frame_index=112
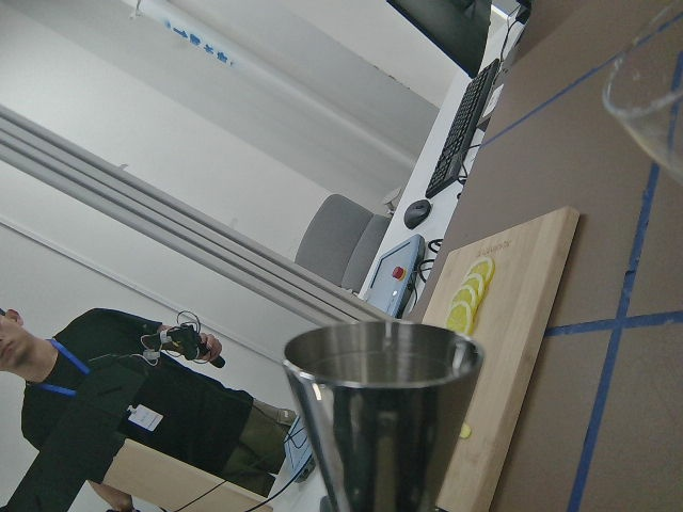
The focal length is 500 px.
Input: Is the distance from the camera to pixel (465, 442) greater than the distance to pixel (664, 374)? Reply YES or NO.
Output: YES
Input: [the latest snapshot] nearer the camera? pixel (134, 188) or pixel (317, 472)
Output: pixel (134, 188)
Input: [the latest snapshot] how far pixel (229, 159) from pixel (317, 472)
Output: approx. 206.4 centimeters
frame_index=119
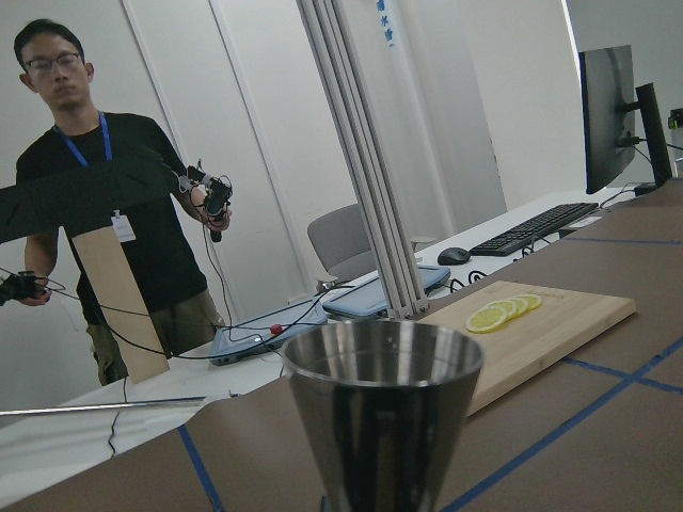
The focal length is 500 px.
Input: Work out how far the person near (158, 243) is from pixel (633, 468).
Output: approx. 149.9 centimeters
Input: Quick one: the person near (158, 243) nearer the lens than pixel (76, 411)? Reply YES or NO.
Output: NO
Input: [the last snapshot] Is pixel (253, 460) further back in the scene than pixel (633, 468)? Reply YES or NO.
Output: YES
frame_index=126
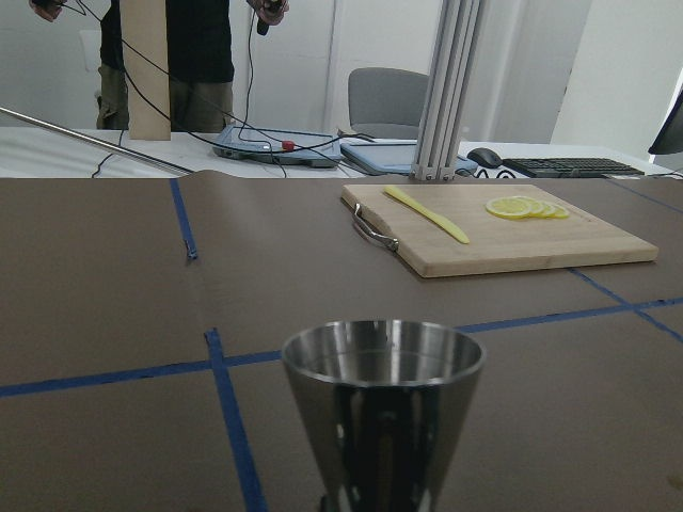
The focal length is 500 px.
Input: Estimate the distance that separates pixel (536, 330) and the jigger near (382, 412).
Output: approx. 30.6 centimeters
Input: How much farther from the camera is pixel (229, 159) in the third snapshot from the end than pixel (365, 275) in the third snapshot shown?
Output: 230.4 centimeters
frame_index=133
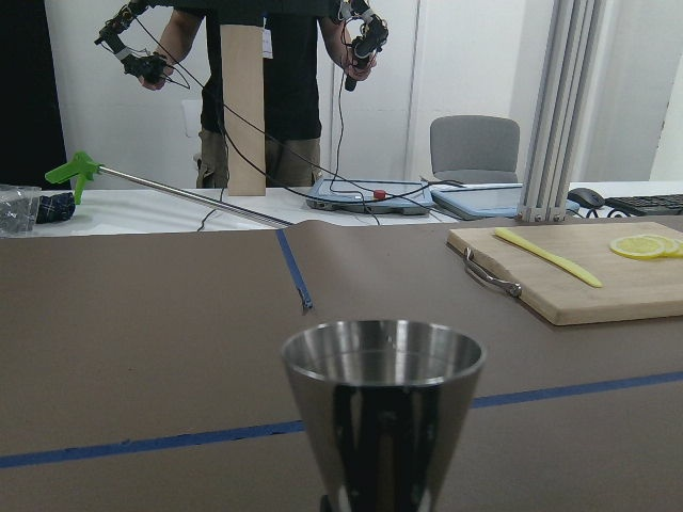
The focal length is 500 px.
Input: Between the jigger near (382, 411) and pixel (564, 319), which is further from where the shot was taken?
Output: pixel (564, 319)
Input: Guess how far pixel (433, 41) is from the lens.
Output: approx. 253.3 centimeters
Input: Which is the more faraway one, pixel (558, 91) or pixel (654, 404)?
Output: pixel (558, 91)
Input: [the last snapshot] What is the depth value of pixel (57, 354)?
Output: approx. 37.7 centimeters
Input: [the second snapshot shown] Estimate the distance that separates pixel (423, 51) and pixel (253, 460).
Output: approx. 261.6 centimeters
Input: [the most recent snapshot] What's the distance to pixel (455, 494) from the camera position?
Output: approx. 26.7 centimeters
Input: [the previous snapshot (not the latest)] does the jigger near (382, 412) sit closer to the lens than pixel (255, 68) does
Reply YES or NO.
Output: YES
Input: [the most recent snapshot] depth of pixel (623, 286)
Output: approx. 49.6 centimeters
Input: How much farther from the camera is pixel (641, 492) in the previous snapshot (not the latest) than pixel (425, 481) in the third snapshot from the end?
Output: 7.0 centimeters
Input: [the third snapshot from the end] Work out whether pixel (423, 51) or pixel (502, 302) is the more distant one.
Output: pixel (423, 51)
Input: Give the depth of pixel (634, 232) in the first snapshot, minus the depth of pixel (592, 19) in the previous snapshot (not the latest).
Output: -180.3 centimeters
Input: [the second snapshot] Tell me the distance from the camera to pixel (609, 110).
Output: approx. 121.3 centimeters
